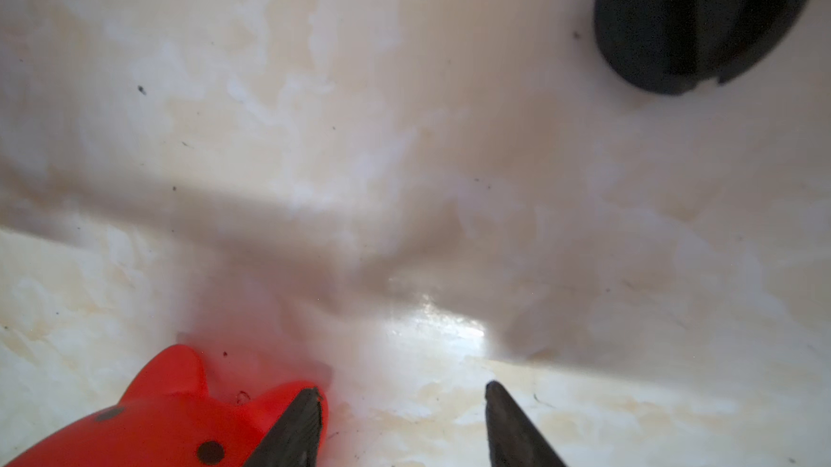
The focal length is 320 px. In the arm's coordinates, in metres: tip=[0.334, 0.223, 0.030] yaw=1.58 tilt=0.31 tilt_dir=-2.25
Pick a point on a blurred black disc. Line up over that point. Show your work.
Blurred black disc: pixel (697, 15)
Spot straight below the gripper: (416, 360)
Offset right in the image ≈ 0.060 m
Offset up in the image ≈ 0.095 m
Image right, in the arm's axes = (cos(yaw), sin(yaw)) = (cos(1.58), sin(1.58)) = (-0.009, 1.000)
Image up, in the arm's axes = (-sin(yaw), cos(yaw)) = (-1.000, -0.009)
Move = offset right × image right + offset up × image up = 0.060 × (-0.009, 1.000) + 0.095 × (-1.000, -0.009) = (-0.096, 0.059) m
New position = tip + move = (0.334, 0.223) + (-0.096, 0.059) = (0.238, 0.282) m
Length of the move = √((-0.096)² + 0.059²) = 0.113 m
Already lined up (within 0.02 m)? 0.113 ≥ 0.02, so no
